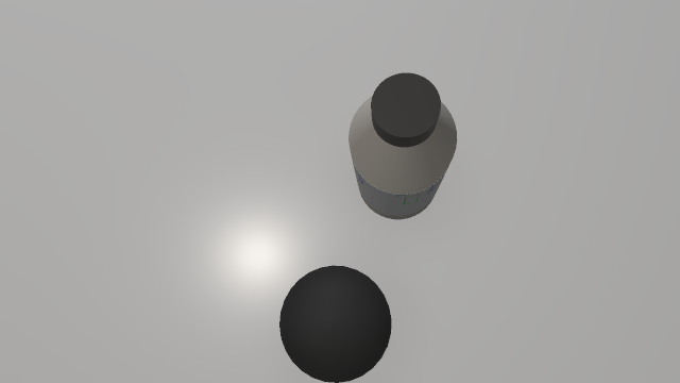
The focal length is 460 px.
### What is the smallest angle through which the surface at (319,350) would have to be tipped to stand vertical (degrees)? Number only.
65

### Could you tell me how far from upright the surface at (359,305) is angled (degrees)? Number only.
55

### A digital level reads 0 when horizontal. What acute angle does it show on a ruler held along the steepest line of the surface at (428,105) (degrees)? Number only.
0

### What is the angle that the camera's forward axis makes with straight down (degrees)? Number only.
14

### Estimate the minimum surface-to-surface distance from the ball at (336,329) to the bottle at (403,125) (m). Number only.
0.042

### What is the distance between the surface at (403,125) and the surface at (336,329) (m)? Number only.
0.114

